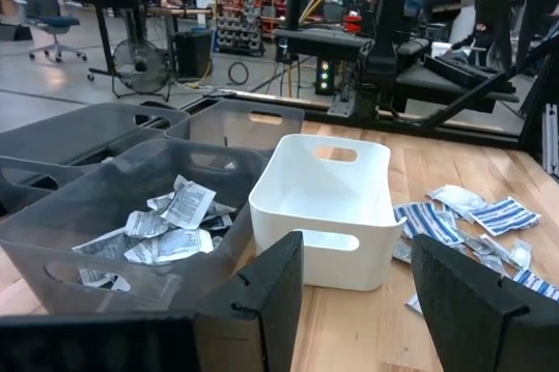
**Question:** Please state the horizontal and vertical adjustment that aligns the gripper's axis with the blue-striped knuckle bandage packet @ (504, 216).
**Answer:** 23.1 cm to the right, then 13.9 cm down

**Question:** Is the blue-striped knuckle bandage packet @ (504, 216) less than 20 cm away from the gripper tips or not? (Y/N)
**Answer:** N

